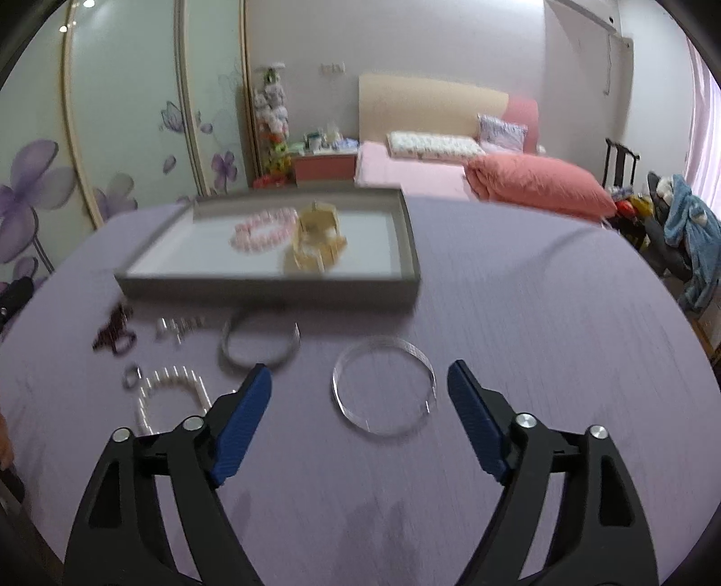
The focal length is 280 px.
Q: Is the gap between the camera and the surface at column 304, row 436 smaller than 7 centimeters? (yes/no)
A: No
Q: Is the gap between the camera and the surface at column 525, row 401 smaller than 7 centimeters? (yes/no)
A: No
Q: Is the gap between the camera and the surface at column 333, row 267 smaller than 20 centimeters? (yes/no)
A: No
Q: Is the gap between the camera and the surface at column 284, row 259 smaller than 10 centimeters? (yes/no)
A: No
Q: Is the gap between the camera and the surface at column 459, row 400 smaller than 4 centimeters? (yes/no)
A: No
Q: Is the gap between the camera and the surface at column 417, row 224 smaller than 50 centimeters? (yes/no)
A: Yes
